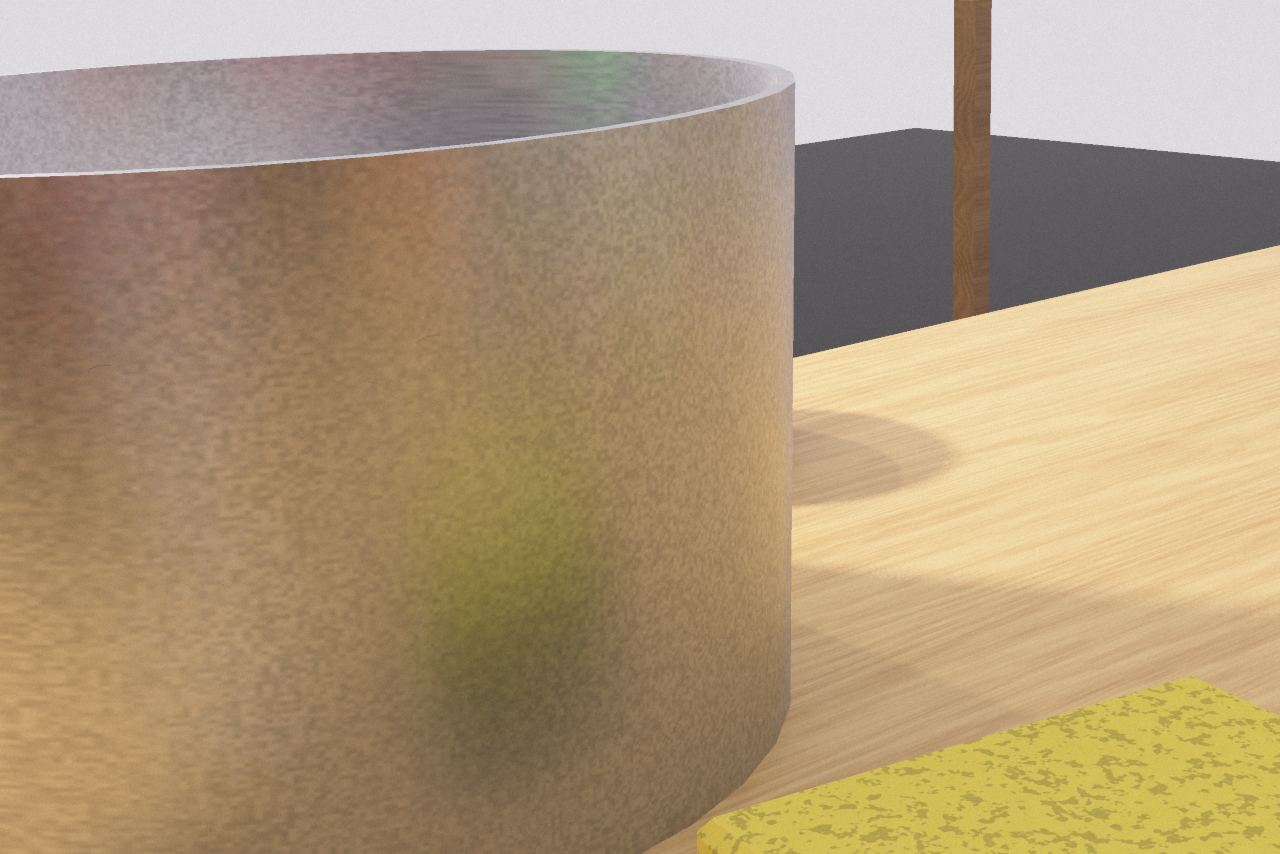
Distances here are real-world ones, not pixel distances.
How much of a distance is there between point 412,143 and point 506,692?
0.19 meters

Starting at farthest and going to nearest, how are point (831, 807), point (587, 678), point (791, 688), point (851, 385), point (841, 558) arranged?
point (851, 385) → point (841, 558) → point (791, 688) → point (587, 678) → point (831, 807)

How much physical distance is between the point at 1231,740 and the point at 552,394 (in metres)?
0.10

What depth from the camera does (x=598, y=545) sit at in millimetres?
280

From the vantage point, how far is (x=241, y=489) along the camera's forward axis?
0.25 meters

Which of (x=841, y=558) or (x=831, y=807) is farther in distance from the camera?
(x=841, y=558)

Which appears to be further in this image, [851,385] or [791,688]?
[851,385]

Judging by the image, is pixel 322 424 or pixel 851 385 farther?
pixel 851 385

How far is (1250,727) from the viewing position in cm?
25.7

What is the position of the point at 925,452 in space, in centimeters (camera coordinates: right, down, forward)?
(7.7, 0.7, 50.7)

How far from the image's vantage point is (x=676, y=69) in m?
0.39

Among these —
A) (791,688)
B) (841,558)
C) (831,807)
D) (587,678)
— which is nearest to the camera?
(831,807)

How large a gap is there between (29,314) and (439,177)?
0.184ft

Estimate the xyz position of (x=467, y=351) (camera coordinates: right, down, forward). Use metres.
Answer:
(-0.024, -0.010, 0.260)

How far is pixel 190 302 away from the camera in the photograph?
246mm

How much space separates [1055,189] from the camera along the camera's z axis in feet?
16.61

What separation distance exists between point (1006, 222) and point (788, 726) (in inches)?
172.29

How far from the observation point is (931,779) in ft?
0.81

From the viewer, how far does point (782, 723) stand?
344 millimetres

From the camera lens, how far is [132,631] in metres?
0.26

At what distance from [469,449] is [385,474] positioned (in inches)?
0.49

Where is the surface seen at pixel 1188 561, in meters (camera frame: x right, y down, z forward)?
(0.122, 0.030, 0.418)

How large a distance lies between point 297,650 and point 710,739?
79 millimetres
